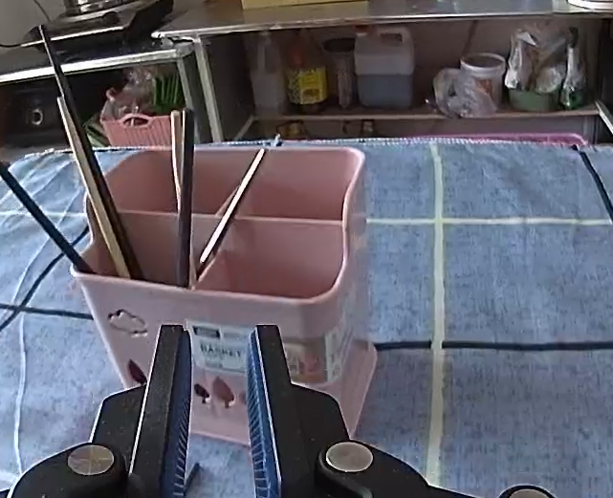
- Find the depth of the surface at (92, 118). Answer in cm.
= 150.2
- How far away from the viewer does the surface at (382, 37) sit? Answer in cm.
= 149.0
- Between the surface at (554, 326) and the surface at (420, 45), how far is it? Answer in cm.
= 134.6
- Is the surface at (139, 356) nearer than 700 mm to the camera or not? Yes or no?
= yes
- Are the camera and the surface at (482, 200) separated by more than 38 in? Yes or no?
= no
